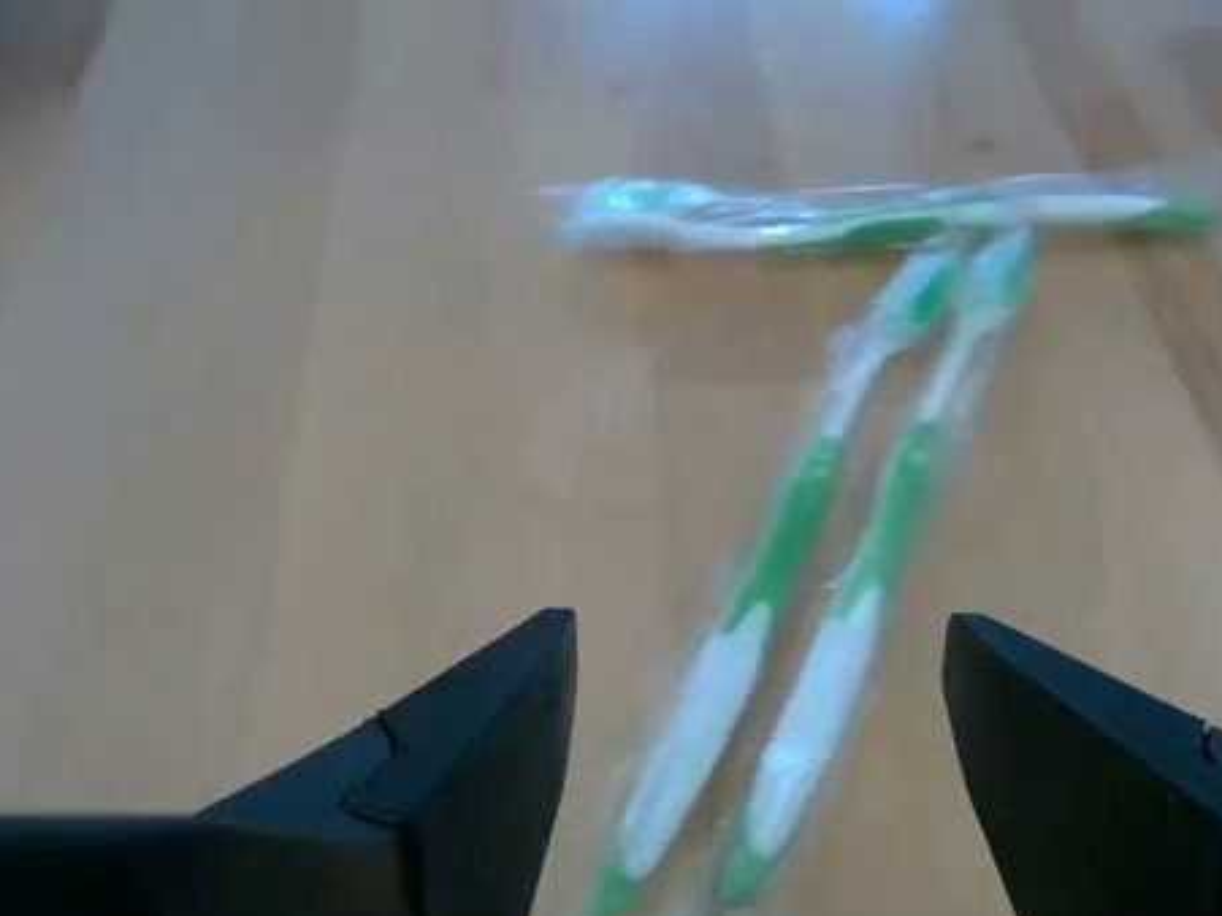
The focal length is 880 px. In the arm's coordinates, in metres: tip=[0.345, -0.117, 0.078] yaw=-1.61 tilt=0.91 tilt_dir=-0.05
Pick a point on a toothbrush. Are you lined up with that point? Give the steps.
Toothbrush: at (822, 703)
Spot straight below the gripper: (723, 808)
Gap right in the image: about 0.021 m
Gap up in the image: about 0.021 m
Image right, in the arm's axes = (cos(yaw), sin(yaw)) = (cos(-1.61), sin(-1.61)) = (-0.039, -0.999)
Image up, in the arm's axes = (-sin(yaw), cos(yaw)) = (0.999, -0.039)
Move = gap right * image right + gap up * image up = 0.021 * (-0.039, -0.999) + 0.021 * (0.999, -0.039) = (0.020, -0.022) m
Goal = tip + move = (0.345, -0.117) + (0.020, -0.022) = (0.365, -0.139) m
Length of the move = sqrt(0.020^2 + (-0.022)^2) = 0.030 m
Lined up (within 0.02 m)? 0.030 >= 0.02, so no
